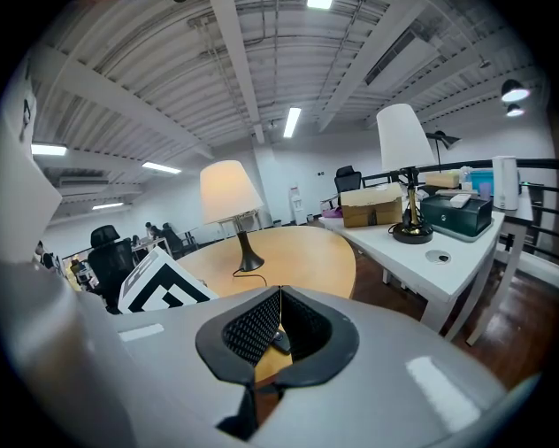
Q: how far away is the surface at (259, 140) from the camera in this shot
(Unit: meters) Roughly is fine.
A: 3.3 meters or so.
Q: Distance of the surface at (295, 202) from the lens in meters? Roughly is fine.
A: Estimated at 3.8 meters.
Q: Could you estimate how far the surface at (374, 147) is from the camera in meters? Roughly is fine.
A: Somewhere near 3.7 meters.
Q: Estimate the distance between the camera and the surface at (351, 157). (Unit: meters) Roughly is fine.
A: About 3.8 meters from the camera.
